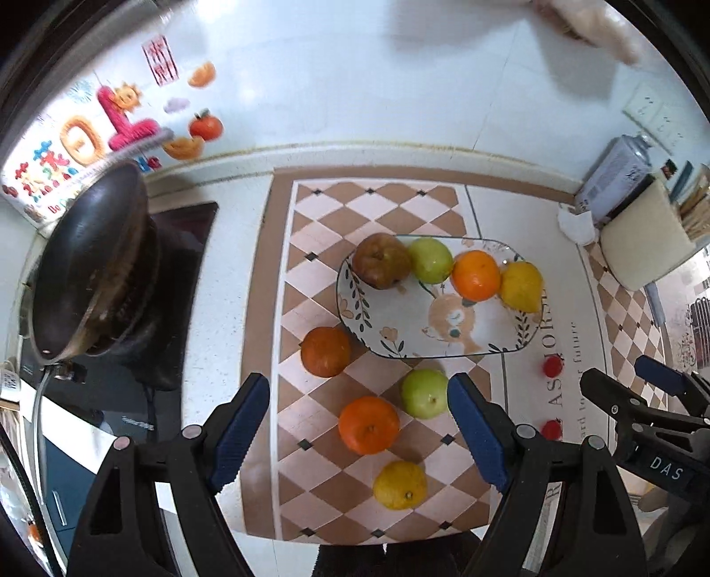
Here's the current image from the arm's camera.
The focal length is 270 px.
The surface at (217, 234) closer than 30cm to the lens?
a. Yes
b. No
b

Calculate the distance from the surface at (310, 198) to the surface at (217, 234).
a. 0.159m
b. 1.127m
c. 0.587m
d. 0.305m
a

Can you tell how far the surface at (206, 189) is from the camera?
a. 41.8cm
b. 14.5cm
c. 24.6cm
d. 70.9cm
a

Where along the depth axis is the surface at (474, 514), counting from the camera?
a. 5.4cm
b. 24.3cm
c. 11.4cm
b

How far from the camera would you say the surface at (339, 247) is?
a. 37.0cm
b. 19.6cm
a

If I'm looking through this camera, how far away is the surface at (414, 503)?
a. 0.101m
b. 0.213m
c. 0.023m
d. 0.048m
b

